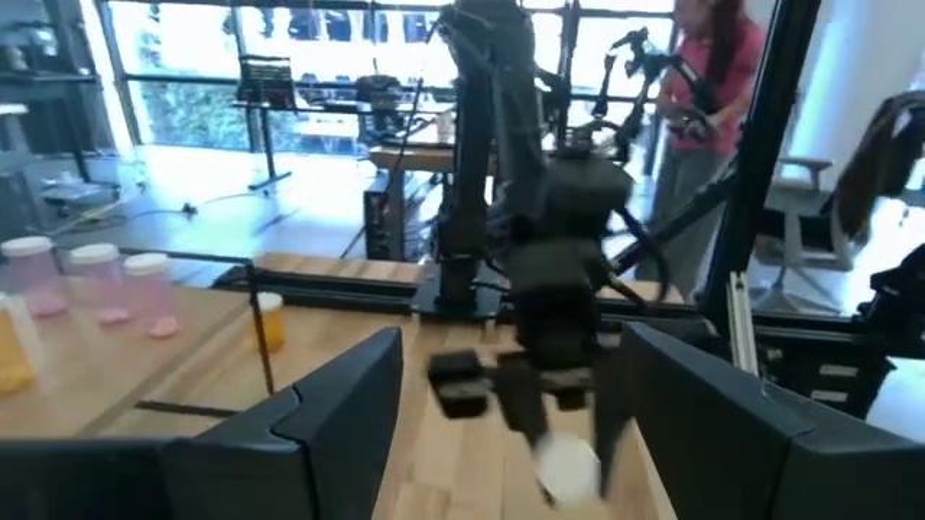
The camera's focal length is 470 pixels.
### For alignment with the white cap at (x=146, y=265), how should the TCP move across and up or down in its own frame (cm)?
Shift 23.7 cm to the left and 5.7 cm down.

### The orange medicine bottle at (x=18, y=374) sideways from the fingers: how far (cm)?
About 29.1 cm to the left, I think.

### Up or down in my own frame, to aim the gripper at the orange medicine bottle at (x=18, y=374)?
It's down.

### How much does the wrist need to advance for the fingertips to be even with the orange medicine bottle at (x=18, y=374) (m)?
It's 0.151 m.

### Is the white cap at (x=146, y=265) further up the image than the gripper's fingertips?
Yes.

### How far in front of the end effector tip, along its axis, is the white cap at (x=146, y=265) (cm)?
Still 20.9 cm.

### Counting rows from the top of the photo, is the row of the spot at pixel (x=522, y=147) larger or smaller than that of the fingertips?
The row number is smaller for the spot at pixel (x=522, y=147).

